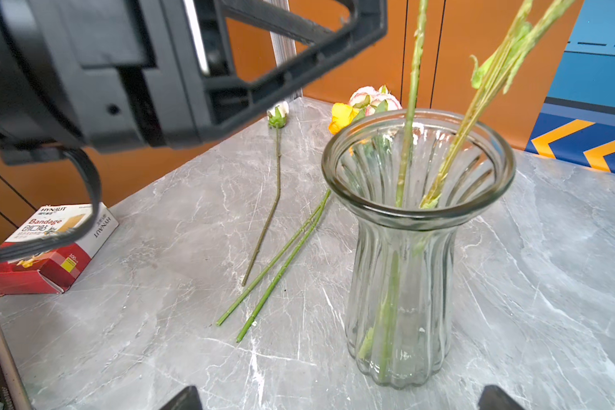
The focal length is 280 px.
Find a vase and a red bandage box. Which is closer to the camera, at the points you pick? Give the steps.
Vase: at (398, 321), depth ~ 20.2 cm
Red bandage box: at (45, 274), depth ~ 37.0 cm
Depths: 20.2 < 37.0
Closer to the camera: vase
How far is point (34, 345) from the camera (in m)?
0.343
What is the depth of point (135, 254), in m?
0.430
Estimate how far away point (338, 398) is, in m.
0.274
